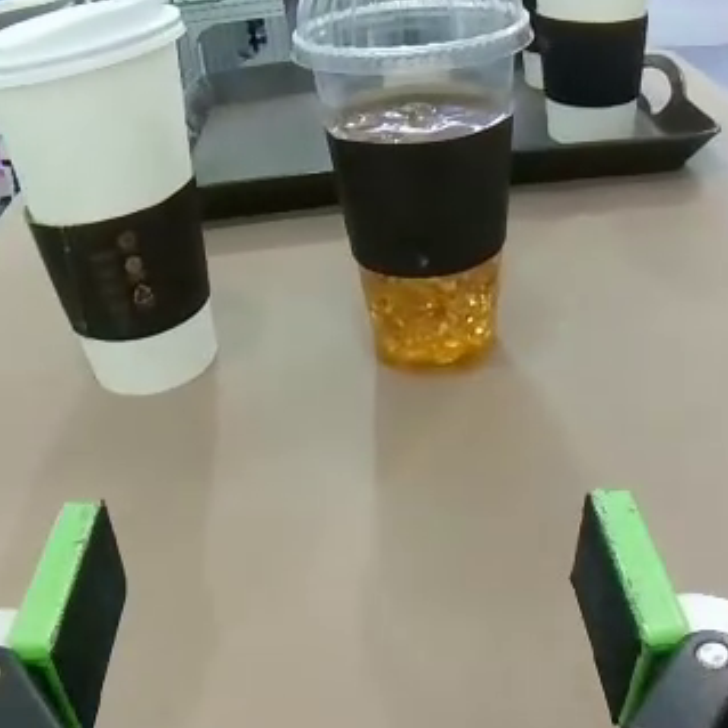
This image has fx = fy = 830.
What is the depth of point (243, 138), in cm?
64.4
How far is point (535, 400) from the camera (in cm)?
33.3
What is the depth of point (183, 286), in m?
0.348
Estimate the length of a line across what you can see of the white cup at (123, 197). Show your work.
True size ≈ 7.3 cm
Edge pixels: (27, 227), (193, 176)
Size in pixels = √((193 - 27)² + (227 - 176)²) = 174 px
